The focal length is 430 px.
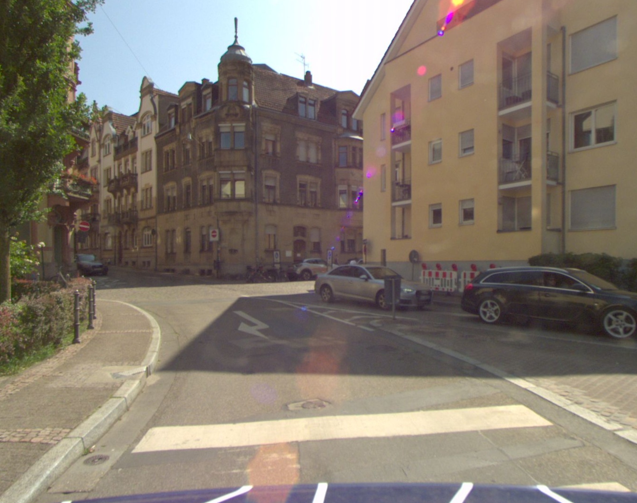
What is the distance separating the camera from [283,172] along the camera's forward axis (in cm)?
3188

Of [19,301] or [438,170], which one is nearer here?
[19,301]

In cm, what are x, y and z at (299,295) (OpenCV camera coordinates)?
(-87, 204, 1958)

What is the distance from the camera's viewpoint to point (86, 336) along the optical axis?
8.61 meters

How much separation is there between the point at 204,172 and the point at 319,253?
10594mm

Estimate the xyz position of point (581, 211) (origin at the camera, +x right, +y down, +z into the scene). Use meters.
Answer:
(9.21, -1.38, 14.93)

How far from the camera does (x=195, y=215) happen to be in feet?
109

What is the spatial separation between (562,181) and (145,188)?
3482 centimetres

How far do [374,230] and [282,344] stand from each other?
16.0 m

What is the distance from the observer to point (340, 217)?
34.8 m

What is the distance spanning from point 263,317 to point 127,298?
8.15 meters

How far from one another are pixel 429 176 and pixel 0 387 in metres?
16.9

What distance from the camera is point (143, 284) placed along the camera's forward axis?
25.2m

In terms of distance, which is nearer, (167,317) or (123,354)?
(123,354)

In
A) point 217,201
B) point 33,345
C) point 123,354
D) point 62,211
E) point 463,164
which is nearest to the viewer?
point 33,345

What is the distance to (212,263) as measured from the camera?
103 feet

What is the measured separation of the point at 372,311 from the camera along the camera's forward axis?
13.8 m

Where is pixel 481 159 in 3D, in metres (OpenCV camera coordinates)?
(6.35, -3.56, 16.74)

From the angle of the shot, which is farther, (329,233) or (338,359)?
(329,233)

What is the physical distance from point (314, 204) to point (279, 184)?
3.83m

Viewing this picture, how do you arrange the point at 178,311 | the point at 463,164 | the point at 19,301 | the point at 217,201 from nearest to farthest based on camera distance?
the point at 19,301 < the point at 178,311 < the point at 463,164 < the point at 217,201

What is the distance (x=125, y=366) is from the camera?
6.41 meters

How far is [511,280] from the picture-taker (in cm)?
1035
